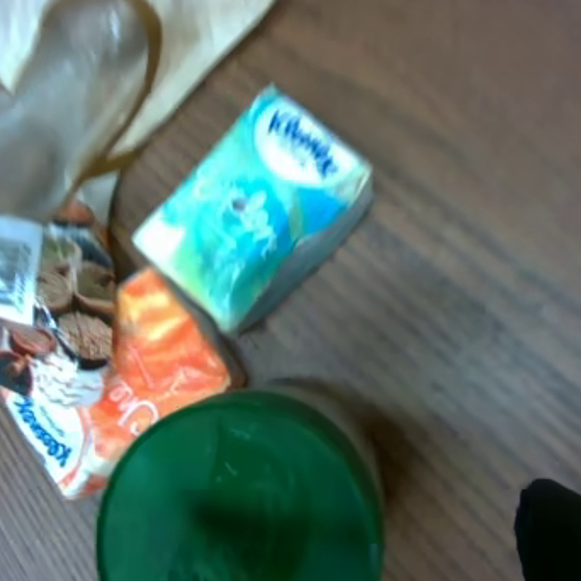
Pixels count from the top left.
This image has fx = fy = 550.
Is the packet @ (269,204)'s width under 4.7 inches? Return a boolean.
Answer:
True
